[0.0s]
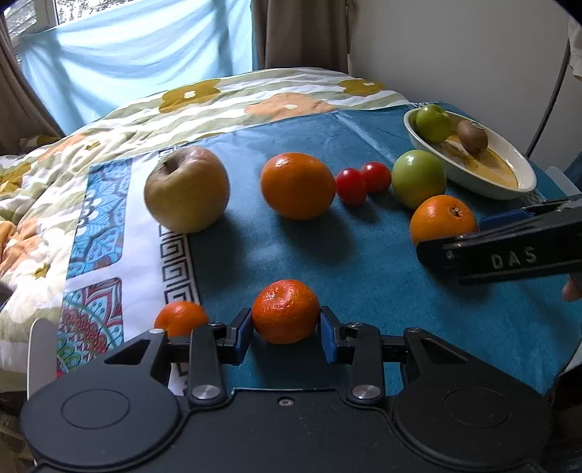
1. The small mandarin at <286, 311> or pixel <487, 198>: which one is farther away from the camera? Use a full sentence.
Between the small mandarin at <286, 311> and pixel <487, 198>, the one lying at greater depth is pixel <487, 198>.
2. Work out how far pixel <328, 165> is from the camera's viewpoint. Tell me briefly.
Pixel <328, 165> sits 11.2 in from the camera.
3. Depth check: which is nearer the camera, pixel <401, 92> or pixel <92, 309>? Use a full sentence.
Between pixel <92, 309> and pixel <401, 92>, the nearer to the camera turns out to be pixel <92, 309>.
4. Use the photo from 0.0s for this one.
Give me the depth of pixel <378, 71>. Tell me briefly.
The distance from the camera to pixel <378, 71> is 44.0 in.
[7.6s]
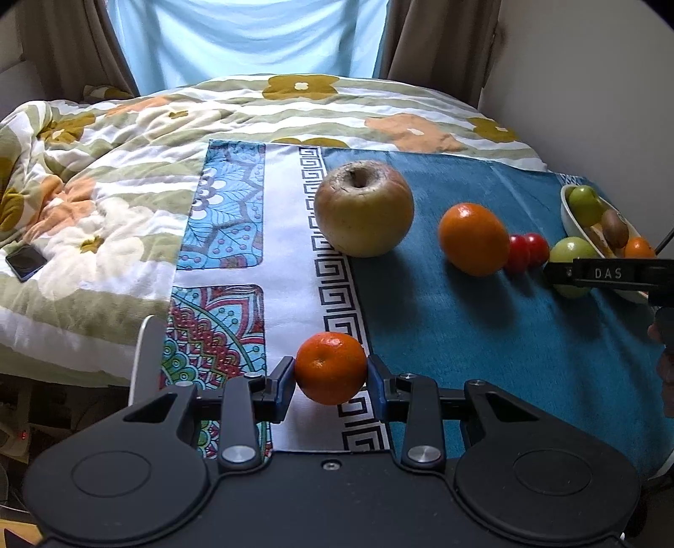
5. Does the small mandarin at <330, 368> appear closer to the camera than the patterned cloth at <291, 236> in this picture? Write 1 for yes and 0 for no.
1
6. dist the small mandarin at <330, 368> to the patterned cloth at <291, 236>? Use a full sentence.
The small mandarin at <330, 368> and the patterned cloth at <291, 236> are 5.6 in apart.
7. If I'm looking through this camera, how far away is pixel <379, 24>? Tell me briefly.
Pixel <379, 24> sits 43.3 in from the camera.
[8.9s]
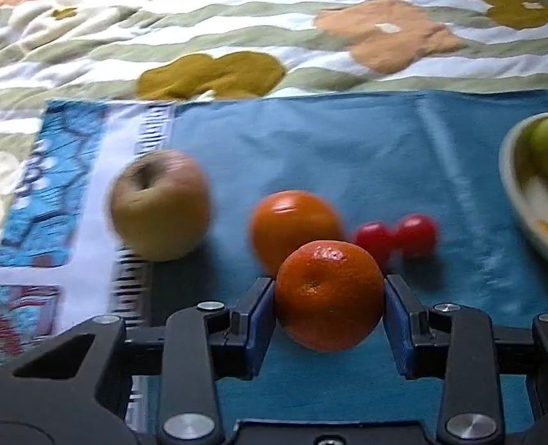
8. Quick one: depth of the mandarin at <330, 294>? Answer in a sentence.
The distance from the camera to the mandarin at <330, 294> comes out to 5.3 in.
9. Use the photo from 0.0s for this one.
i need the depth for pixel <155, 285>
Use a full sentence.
Seen from the camera, pixel <155, 285> lies at a depth of 7.6 in.
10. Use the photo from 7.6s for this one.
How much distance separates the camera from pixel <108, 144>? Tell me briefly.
The camera is separated from pixel <108, 144> by 26.6 in.
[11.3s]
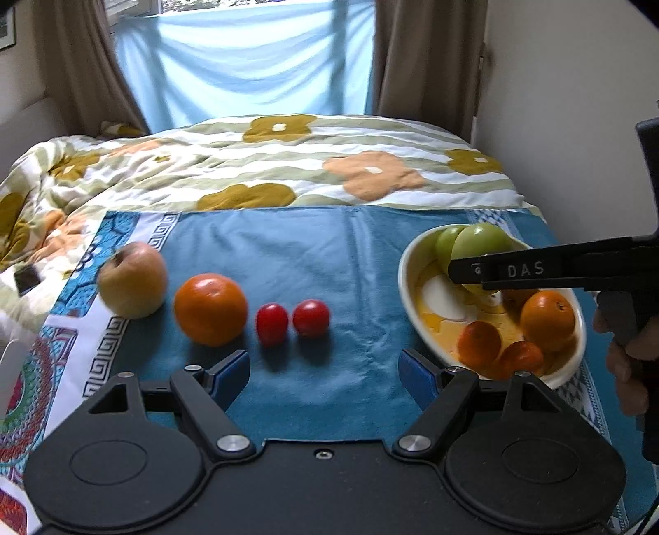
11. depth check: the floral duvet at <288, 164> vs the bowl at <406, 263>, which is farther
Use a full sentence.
When the floral duvet at <288, 164> and the bowl at <406, 263> are compared by camera distance, the farther is the floral duvet.
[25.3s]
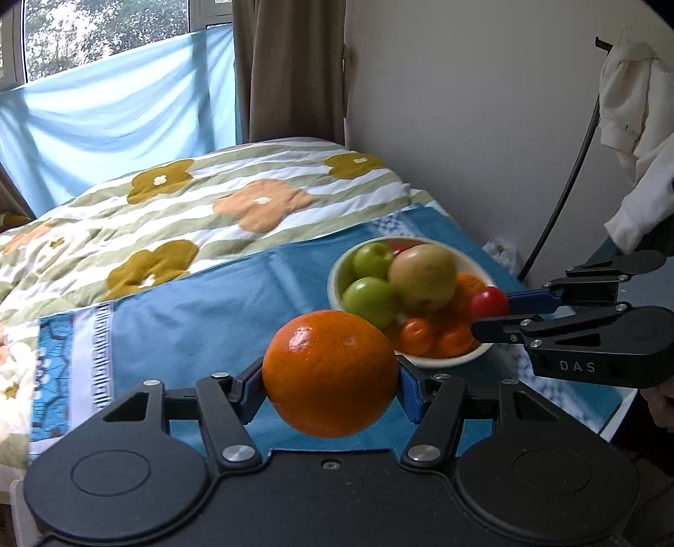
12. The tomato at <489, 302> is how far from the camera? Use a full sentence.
In camera coordinates, the tomato at <489, 302> has a depth of 7.9 in.
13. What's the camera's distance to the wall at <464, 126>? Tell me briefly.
The wall at <464, 126> sits 34.7 in from the camera.
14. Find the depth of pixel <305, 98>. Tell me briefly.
The depth of pixel <305, 98> is 52.6 in.
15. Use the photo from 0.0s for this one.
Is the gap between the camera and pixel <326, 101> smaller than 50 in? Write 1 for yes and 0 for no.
1
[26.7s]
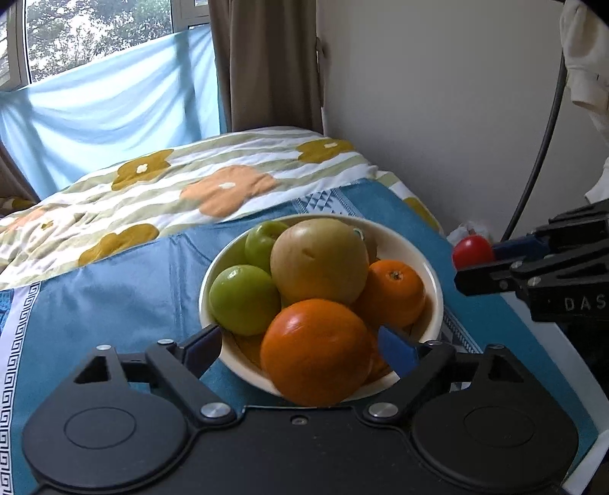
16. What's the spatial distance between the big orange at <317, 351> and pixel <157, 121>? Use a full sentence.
A straight line from the big orange at <317, 351> to pixel <157, 121> would be 62.1 in long.
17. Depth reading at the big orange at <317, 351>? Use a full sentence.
The distance from the camera to the big orange at <317, 351> is 5.3 in.
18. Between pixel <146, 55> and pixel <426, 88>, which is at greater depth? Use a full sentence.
Given pixel <146, 55> and pixel <426, 88>, the farther one from the lens is pixel <146, 55>.
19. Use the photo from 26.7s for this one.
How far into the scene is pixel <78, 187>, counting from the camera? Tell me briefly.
The range from the camera to pixel <78, 187> is 36.5 in.
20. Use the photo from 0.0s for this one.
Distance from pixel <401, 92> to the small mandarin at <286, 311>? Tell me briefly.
Straight-line distance, the small mandarin at <286, 311> to pixel <401, 92>: 53.0 in.
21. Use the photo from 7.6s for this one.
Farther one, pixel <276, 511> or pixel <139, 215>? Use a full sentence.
Between pixel <139, 215> and pixel <276, 511>, the one that lies farther from the camera is pixel <139, 215>.
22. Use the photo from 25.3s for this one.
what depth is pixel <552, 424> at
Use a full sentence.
From where the picture was taken, pixel <552, 424> is about 2.5 in away.
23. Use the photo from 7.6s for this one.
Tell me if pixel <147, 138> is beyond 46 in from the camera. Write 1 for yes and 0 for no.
0
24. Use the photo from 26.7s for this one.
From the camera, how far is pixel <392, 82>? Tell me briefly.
The distance between the lens and pixel <392, 82> is 33.6 in.
